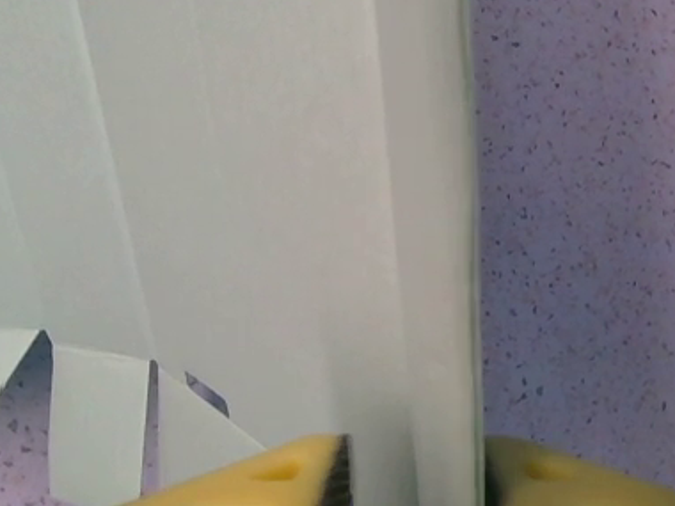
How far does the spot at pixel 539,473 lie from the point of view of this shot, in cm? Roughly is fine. 8 centimetres or so.
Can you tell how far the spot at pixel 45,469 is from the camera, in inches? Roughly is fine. Roughly 11 inches from the viewpoint.
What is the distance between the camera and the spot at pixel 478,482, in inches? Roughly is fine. Estimated at 3 inches.
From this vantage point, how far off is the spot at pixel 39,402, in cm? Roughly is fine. Somewhere near 27 centimetres.
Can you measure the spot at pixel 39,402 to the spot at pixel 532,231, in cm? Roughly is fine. My estimate is 22 centimetres.
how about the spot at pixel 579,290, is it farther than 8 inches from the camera yes
